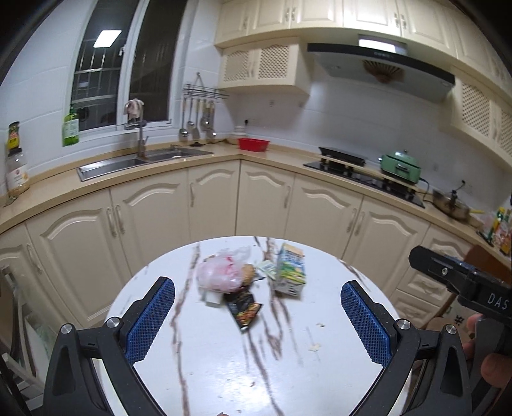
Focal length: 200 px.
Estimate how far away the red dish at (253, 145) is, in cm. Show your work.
Physical span ≈ 22.8 cm
Edges: (238, 143), (267, 146)
Span in the image = √((267 - 238)² + (146 - 143)²) = 29 px
Distance = focal length · physical span / span in the image = 200 · 22.8 / 29 = 157.2 cm
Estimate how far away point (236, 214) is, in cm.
158.4
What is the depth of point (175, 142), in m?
1.449
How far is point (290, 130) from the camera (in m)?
1.681
